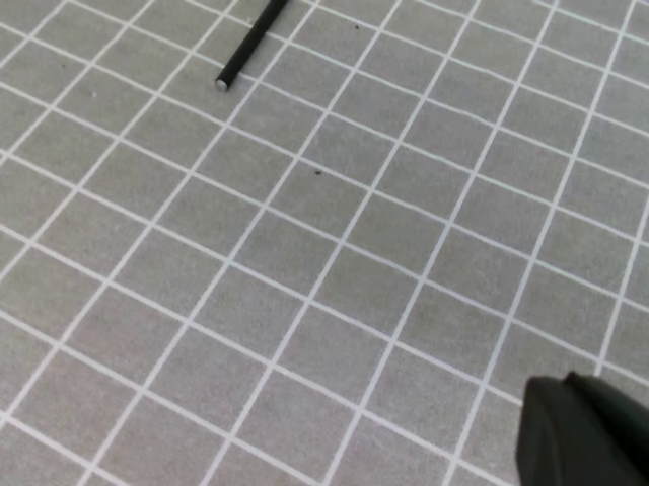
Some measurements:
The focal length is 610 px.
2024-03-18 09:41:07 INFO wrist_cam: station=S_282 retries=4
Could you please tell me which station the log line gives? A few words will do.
Station S_282.
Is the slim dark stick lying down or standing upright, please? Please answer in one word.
Lying
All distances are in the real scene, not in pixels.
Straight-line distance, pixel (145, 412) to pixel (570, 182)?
28.9 cm
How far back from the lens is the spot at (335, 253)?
36.0 cm
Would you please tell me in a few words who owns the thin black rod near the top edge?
Sorry, I can't tell.
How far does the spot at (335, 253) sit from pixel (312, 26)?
18.0 cm
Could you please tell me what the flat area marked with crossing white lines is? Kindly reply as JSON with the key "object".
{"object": "grey surface with a white grid pattern"}
